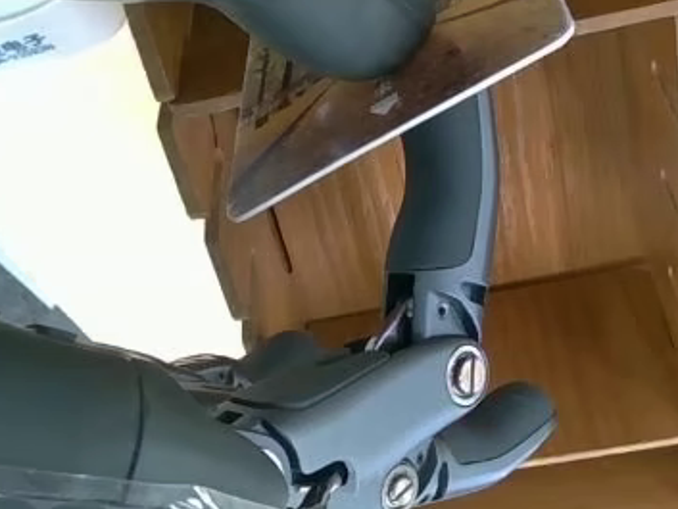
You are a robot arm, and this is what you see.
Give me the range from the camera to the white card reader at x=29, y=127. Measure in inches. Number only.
10.6
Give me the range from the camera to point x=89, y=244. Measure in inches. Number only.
12.5
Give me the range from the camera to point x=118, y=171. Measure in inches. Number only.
11.3
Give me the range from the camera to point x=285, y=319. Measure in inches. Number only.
8.5
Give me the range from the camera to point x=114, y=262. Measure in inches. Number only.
12.8
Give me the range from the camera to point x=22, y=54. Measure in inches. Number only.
8.4
